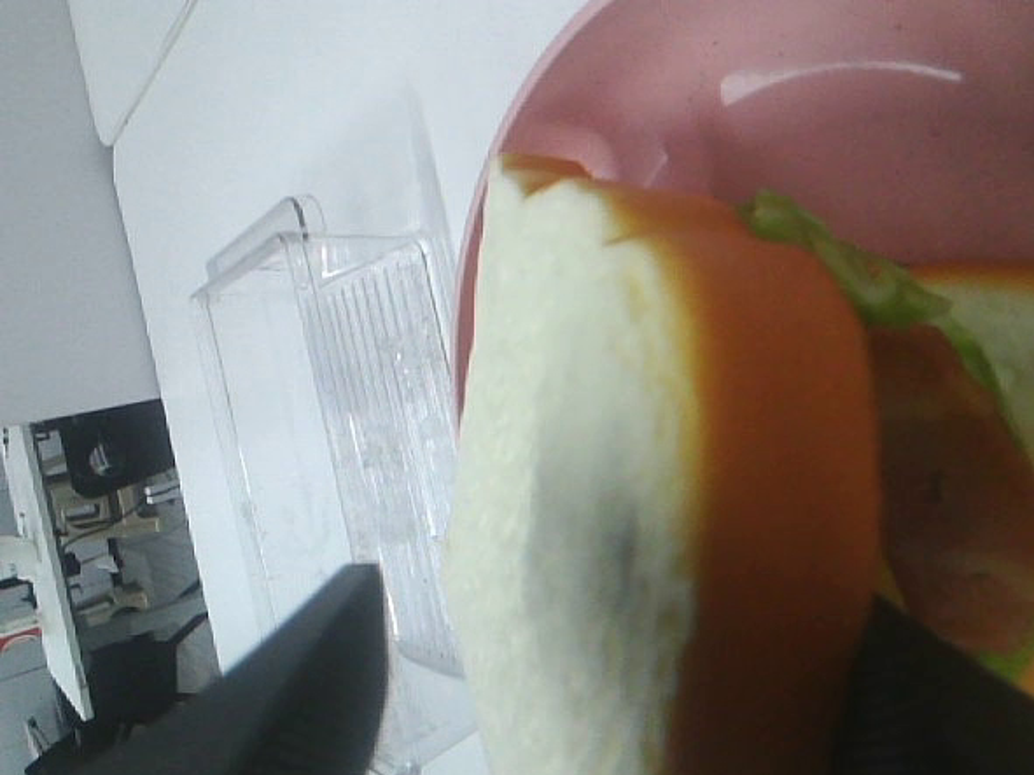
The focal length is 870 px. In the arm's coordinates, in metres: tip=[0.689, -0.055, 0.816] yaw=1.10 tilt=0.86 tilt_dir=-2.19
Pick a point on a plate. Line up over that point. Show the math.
Plate: pixel (947, 130)
Going straight down, the gripper lands at: (562, 615)
Error right in the picture ≈ 0.012 m
Error up in the picture ≈ 0.065 m
Picture right, in the arm's axes = (cos(yaw), sin(yaw)) = (cos(1.10), sin(1.10)) = (0.454, 0.891)
Picture up, in the arm's axes = (-sin(yaw), cos(yaw)) = (-0.891, 0.454)
Move = error right × picture right + error up × picture up = 0.012 × (0.454, 0.891) + 0.065 × (-0.891, 0.454) = (-0.052, 0.040) m
Goal = tip + move = (0.689, -0.055) + (-0.052, 0.040) = (0.637, -0.015) m
Length of the move = √((-0.052)² + 0.040²) = 0.066 m
Lined up before moving (within 0.02 m)? 0.066 ≥ 0.02, so no
